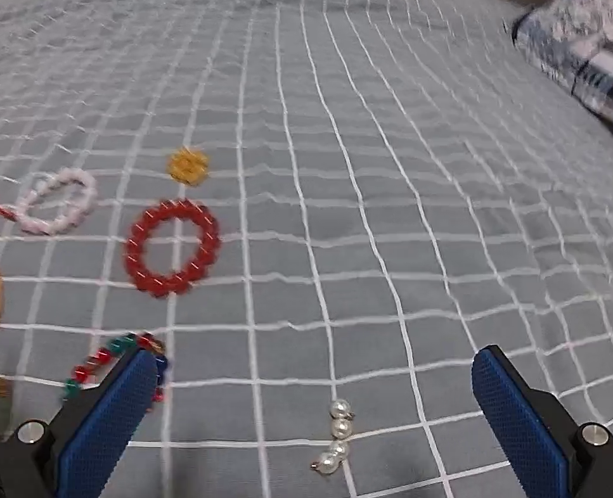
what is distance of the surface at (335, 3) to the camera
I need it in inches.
29.3
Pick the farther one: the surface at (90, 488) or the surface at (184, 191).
surface at (184, 191)
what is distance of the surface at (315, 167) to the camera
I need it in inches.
13.2
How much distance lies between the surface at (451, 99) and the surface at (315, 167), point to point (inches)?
11.1
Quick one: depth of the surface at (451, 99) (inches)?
19.3
